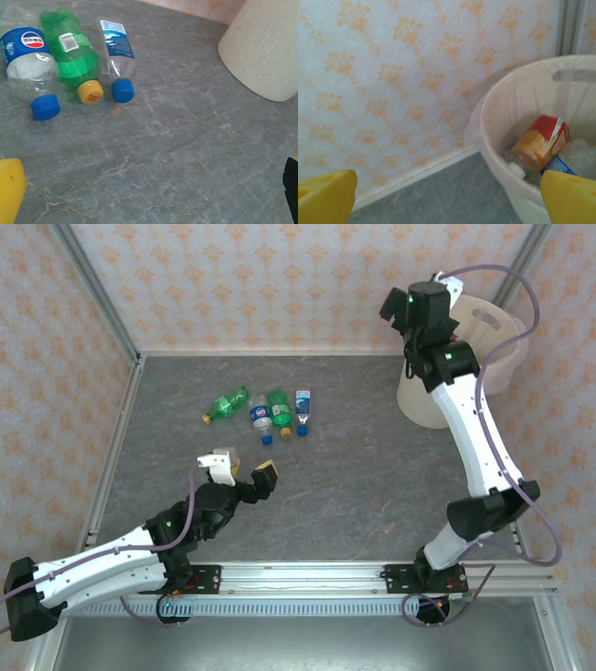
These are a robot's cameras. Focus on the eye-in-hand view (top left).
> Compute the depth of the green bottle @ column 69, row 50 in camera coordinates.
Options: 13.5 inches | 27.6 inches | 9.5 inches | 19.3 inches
13.5 inches
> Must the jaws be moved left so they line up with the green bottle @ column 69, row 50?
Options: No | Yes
Yes
